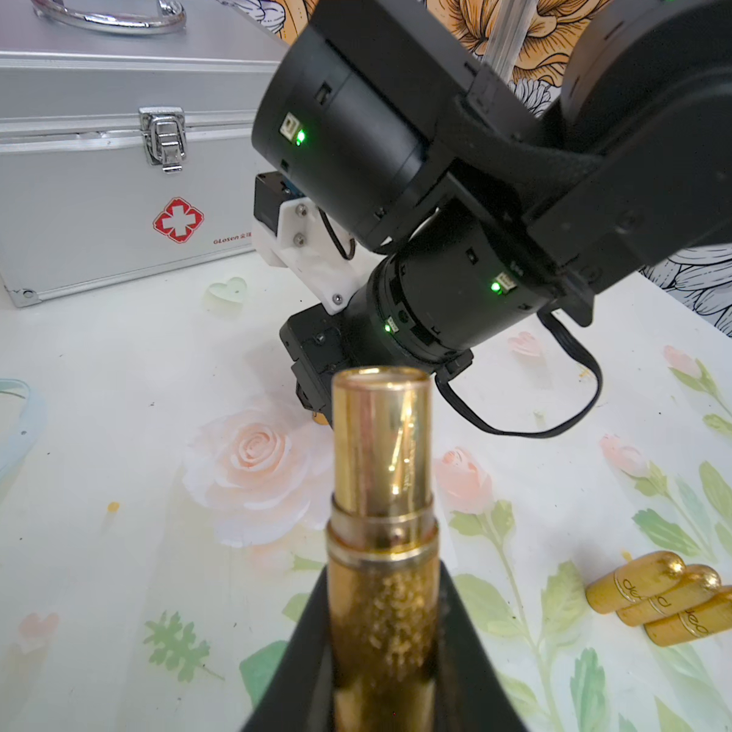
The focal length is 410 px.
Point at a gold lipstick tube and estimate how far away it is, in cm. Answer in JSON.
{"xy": [377, 540], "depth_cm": 6.3}
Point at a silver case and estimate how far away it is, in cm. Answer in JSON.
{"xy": [31, 93], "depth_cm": 24.6}
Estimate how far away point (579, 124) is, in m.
0.114
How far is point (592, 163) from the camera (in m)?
0.110
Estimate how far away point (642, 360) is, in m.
0.463
